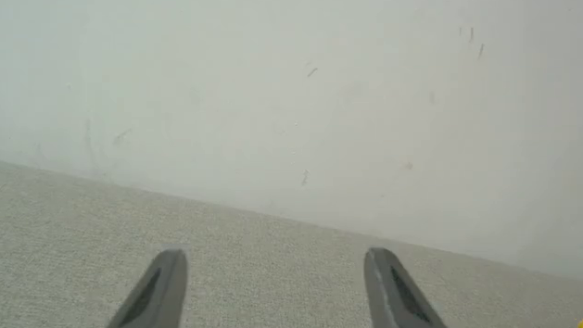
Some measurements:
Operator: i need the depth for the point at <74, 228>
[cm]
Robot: 33.1
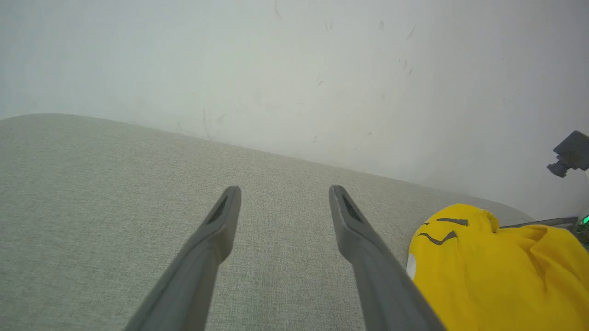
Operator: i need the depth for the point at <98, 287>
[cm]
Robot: 15.7
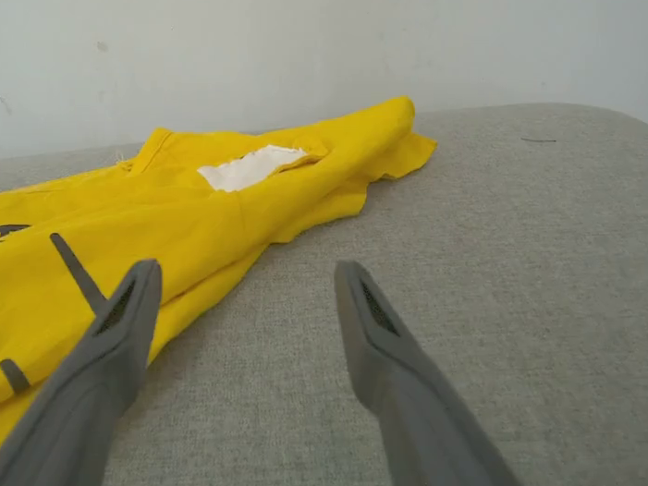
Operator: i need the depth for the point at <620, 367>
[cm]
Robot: 18.8
